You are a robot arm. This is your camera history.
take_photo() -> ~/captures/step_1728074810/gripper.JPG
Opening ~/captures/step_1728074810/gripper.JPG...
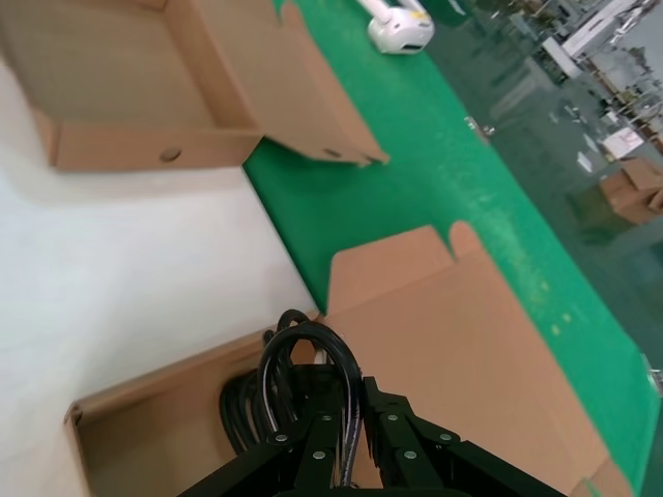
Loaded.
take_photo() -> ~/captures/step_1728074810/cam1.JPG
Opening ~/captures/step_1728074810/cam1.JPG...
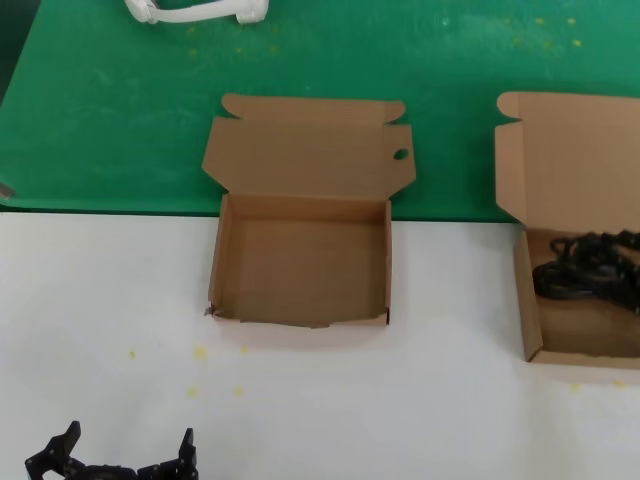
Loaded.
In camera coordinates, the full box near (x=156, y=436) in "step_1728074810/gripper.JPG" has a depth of 10.5 inches.
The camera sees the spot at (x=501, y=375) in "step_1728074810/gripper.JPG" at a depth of 14.8 inches.
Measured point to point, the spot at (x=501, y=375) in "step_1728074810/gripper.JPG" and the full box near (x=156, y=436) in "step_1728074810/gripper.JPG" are 11.6 inches apart.
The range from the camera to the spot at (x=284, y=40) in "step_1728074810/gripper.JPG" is 22.6 inches.
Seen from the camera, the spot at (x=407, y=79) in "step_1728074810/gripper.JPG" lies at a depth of 29.5 inches.
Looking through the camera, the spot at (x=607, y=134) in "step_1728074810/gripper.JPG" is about 172.8 inches away.
